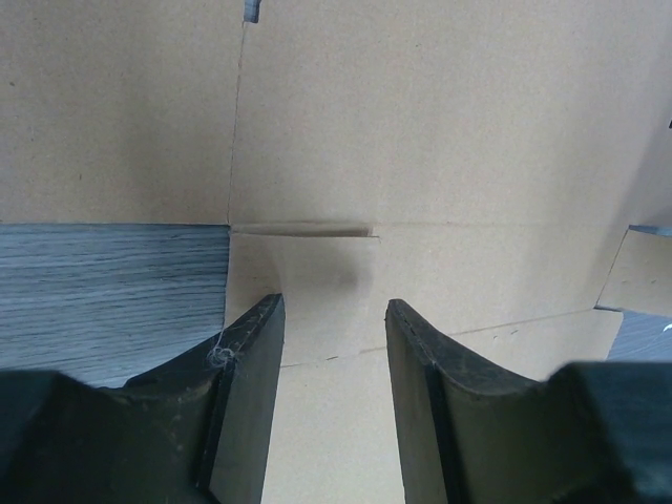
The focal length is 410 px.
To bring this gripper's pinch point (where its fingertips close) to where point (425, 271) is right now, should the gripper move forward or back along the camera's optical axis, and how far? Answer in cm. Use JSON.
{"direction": "forward", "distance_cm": 3.6}

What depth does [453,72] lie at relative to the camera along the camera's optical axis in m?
0.152

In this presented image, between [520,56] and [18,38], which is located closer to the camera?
[18,38]

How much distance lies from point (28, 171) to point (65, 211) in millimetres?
13

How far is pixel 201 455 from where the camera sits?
0.064 m

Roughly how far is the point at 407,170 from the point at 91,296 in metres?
0.116

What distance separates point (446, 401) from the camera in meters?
0.066

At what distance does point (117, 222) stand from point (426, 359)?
9.4 centimetres

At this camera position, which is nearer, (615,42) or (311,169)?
(311,169)

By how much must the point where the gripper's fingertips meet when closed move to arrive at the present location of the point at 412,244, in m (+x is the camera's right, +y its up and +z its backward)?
(0.034, 0.021, -0.025)

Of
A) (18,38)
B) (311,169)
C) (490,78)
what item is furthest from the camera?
(490,78)

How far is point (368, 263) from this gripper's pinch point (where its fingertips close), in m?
0.026

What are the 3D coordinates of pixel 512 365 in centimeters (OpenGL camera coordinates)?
(11.1, -7.1, -25.8)

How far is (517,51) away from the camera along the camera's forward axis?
163 mm

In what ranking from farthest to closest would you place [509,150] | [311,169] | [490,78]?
1. [509,150]
2. [490,78]
3. [311,169]

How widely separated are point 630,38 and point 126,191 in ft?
0.751

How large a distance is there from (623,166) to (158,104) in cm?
24.3

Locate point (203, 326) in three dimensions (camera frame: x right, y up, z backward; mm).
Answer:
(-47, -25, -144)

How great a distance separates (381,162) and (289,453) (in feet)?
0.445

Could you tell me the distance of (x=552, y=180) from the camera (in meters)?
0.204

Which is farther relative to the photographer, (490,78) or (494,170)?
(494,170)

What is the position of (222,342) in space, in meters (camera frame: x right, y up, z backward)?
(-0.027, -0.021, -0.098)

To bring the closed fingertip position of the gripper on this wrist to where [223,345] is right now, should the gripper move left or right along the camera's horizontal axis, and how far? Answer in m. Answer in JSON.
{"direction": "left", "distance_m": 0.024}

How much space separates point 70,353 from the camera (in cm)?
12.6

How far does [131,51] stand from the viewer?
0.104 meters

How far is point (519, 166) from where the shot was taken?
0.619 feet

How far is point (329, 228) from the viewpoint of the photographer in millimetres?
152
